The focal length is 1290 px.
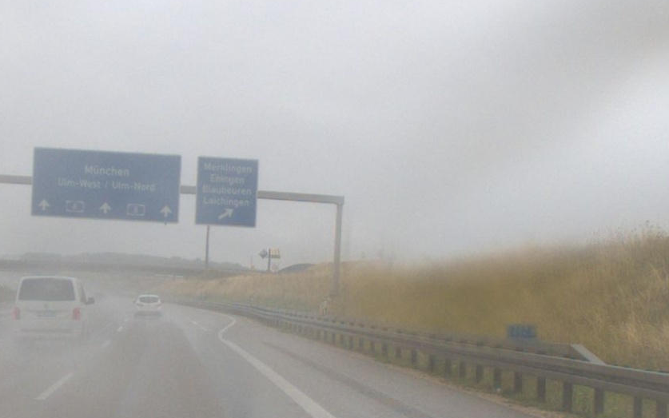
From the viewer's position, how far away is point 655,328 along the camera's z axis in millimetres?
26645

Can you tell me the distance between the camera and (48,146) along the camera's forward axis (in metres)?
78.5

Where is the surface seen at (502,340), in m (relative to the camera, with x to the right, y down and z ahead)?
(3.24, 2.46, 25.42)

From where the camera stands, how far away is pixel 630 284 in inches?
1247

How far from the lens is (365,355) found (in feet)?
114

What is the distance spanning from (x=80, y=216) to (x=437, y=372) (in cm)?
5501

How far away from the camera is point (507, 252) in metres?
25.5

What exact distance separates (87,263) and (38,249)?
10.2ft

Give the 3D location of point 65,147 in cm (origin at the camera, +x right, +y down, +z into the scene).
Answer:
(-1659, -365, 7864)

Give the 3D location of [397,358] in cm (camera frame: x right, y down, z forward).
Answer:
(152, 347, 3148)

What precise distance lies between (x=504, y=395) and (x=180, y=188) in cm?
5995

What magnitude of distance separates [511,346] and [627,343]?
218 cm

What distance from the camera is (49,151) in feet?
258

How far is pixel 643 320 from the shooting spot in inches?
1099

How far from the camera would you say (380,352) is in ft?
121

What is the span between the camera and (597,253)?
129ft
